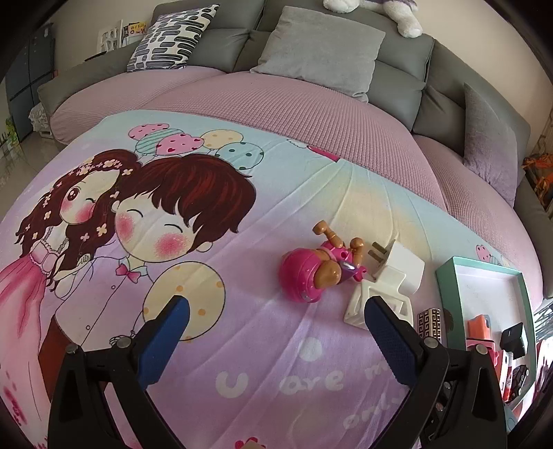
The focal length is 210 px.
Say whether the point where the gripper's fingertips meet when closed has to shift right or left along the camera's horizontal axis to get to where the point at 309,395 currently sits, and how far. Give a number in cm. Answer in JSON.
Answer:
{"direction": "right", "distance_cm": 2.3}

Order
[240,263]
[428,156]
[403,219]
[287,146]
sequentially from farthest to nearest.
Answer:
[428,156]
[287,146]
[403,219]
[240,263]

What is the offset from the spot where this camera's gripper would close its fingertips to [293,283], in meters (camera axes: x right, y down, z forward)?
(0.012, -0.006, 0.003)

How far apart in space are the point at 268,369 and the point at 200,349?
47 millimetres

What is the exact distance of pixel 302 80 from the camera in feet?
1.775

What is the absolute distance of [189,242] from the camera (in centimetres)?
16.5

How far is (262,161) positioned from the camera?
0.241m

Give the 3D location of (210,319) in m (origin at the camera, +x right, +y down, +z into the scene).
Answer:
(-0.046, 0.058, 0.138)

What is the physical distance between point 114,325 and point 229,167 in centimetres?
19.4

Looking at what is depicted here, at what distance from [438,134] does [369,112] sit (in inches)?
15.73

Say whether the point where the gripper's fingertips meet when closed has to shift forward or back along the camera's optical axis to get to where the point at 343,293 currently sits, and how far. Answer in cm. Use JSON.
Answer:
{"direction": "forward", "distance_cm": 3.5}

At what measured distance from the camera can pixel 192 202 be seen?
187mm

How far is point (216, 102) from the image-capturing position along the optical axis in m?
0.366

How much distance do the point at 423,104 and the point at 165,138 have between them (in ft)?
3.031

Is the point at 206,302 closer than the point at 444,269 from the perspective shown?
Yes

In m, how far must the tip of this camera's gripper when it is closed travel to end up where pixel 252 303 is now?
0.028

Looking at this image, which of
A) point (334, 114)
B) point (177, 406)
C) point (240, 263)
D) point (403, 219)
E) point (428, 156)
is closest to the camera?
point (177, 406)

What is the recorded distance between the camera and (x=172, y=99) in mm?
366

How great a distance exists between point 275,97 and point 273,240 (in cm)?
39.2

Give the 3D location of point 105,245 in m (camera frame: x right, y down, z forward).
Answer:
(-0.155, 0.007, 0.149)

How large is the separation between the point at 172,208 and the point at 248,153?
4.68 inches

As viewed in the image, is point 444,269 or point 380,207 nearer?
point 444,269

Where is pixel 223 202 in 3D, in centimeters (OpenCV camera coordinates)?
(-4.9, -3.3, 19.4)

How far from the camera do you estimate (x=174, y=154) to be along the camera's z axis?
0.223m

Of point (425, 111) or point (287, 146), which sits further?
point (425, 111)

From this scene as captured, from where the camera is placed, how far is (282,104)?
0.386 meters

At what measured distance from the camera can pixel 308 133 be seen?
332mm
